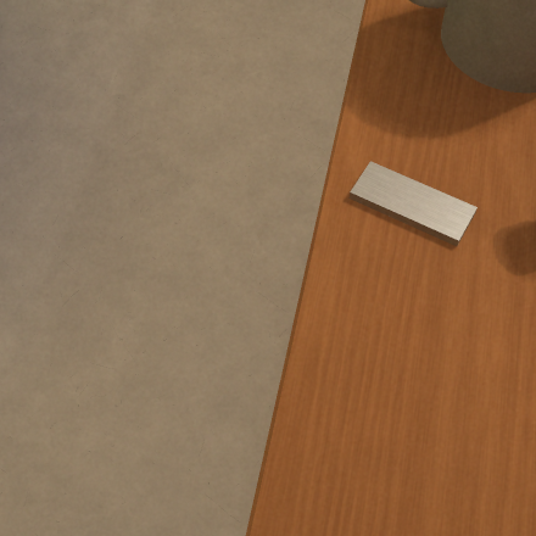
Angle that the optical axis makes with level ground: 57 deg
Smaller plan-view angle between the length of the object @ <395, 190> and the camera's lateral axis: 30 deg
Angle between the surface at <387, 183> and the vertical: 90 deg
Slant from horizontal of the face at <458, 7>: 89 deg
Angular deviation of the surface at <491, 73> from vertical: 1 deg
